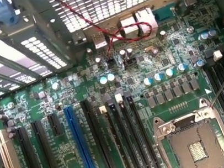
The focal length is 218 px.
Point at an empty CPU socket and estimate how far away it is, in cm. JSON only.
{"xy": [197, 151], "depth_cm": 24.0}
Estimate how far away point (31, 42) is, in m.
0.17
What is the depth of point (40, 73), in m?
0.24
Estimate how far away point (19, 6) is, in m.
0.15
